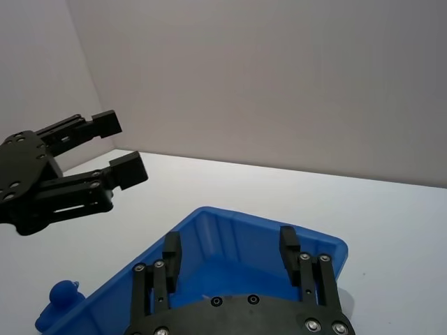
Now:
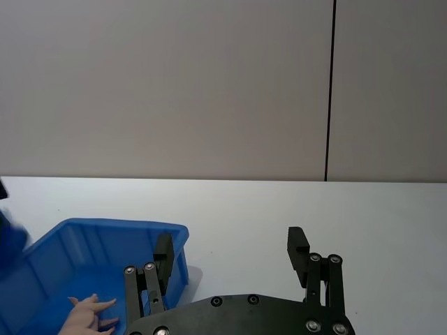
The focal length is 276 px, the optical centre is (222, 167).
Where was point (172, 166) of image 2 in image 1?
[307, 158]
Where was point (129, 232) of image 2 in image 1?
[269, 233]
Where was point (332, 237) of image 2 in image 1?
out of view
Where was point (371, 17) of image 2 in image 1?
out of view
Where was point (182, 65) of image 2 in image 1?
[337, 37]
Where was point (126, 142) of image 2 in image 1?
[257, 128]
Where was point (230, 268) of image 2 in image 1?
[397, 306]
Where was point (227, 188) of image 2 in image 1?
[378, 192]
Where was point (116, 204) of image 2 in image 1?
[244, 193]
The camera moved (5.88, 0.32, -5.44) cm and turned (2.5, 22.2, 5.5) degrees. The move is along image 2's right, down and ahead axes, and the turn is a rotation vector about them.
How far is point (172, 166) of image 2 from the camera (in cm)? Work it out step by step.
In image 1: (307, 158)
Lens distortion: small
Without the rotation = (307, 158) rotated by (-2.5, -22.2, -5.5) degrees = (197, 168)
Parallax in x = 197 - 172 = 25 px
Pixels from centre = 197 - 222 = -25 px
Depth = (focal length * move right - pixels from centre * move ahead) / parallax = (276 * 5.88 - (-25) * (-5.44)) / 25 = (1622.88 - 136) / 25 = 1486.88 / 25 = 59.5 cm
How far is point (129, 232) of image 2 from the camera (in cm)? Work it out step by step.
In image 1: (269, 233)
Lens distortion: small
Without the rotation = (269, 233) rotated by (-2.5, -22.2, -5.5) degrees = (168, 247)
Parallax in x = 168 - 129 = 39 px
Pixels from centre = 168 - 222 = -54 px
Depth = (focal length * move right - pixels from centre * move ahead) / parallax = (276 * 5.88 - (-54) * (-5.44)) / 39 = (1622.88 - 293.76) / 39 = 1329.12 / 39 = 34.1 cm
